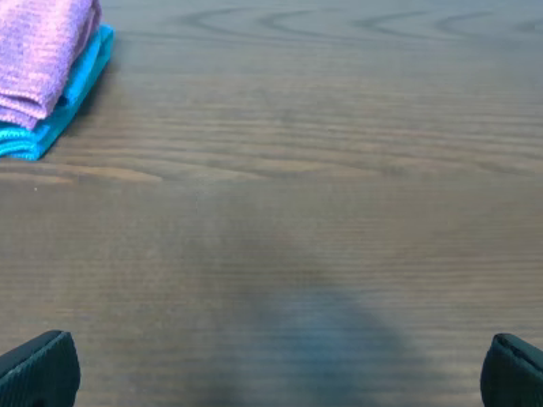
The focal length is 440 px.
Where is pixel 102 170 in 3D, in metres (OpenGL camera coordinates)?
(-0.122, 0.024, -0.320)

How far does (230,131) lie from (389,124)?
0.13 m

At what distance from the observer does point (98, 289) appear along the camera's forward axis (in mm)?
255

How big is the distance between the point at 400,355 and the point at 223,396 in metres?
0.10

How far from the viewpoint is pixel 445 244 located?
0.938ft

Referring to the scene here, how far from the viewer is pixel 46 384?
0.09 metres

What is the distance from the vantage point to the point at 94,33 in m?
0.39

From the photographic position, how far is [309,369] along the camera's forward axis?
22.8 cm

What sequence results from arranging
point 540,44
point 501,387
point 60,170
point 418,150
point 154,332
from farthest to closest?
1. point 540,44
2. point 418,150
3. point 60,170
4. point 154,332
5. point 501,387

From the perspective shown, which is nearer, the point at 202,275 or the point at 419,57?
the point at 202,275

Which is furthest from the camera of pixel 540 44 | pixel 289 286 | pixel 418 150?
pixel 540 44

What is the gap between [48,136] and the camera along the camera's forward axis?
32.8 cm

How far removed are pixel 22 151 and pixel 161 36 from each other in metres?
0.20

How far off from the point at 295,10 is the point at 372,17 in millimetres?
89

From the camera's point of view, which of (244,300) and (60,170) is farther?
(60,170)

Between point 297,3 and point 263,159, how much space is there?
284mm

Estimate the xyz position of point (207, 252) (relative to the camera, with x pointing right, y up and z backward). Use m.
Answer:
(-0.039, -0.030, -0.275)

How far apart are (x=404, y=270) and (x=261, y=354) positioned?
10.3 cm

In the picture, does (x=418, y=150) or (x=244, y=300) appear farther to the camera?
(x=418, y=150)

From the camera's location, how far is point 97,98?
0.38 metres

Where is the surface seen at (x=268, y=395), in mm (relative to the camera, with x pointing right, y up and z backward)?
(-1, -95, -218)

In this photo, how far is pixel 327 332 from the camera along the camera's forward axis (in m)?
0.24

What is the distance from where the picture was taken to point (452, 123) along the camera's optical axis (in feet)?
1.23
